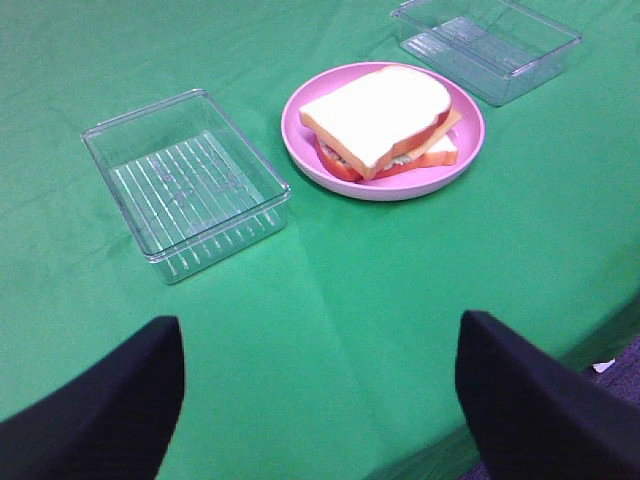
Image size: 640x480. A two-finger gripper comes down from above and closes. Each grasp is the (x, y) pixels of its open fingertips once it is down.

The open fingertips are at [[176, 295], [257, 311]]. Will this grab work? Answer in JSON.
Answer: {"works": false, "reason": "misses"}

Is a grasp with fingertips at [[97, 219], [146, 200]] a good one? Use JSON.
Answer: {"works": true}

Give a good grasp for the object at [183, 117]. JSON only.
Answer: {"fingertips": [[212, 160], [281, 162]]}

